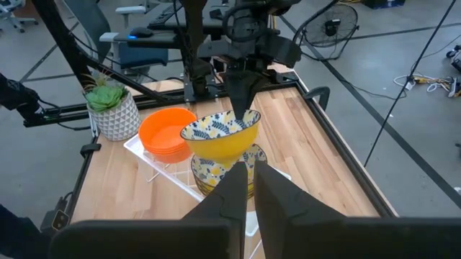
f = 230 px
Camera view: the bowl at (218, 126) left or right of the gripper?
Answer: left
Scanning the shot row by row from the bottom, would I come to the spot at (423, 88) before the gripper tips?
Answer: no
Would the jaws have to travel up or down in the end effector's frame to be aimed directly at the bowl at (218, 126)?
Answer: down
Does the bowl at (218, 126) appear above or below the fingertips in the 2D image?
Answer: above
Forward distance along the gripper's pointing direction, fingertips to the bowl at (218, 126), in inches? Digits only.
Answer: 11.1
